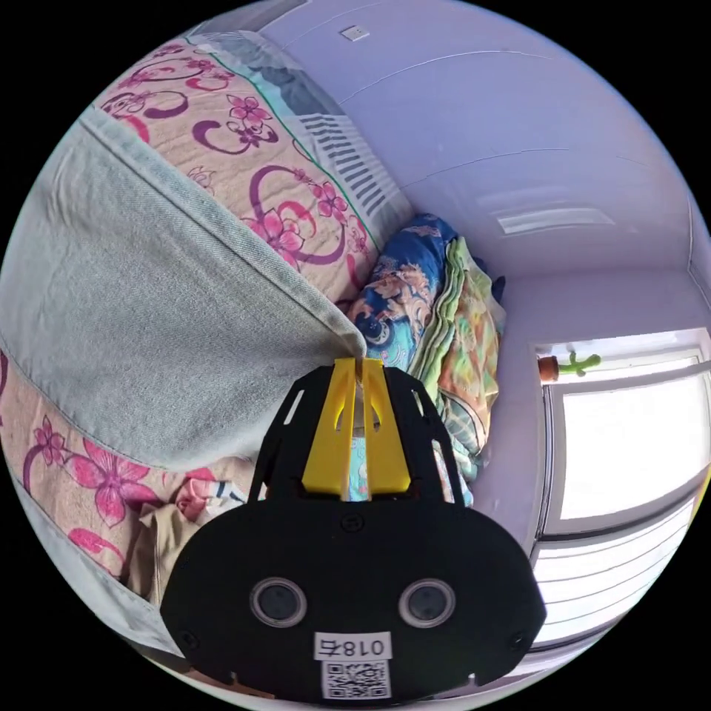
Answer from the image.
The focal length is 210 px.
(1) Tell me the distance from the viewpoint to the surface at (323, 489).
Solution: About 5.9 cm.
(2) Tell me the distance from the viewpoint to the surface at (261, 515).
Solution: About 4.4 cm.
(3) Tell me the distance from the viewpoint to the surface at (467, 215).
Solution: About 84.8 cm.
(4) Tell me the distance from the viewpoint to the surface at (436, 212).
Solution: About 89.0 cm.
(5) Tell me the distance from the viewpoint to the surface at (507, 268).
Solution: About 102.5 cm.
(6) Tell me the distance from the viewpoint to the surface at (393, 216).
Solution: About 72.5 cm.
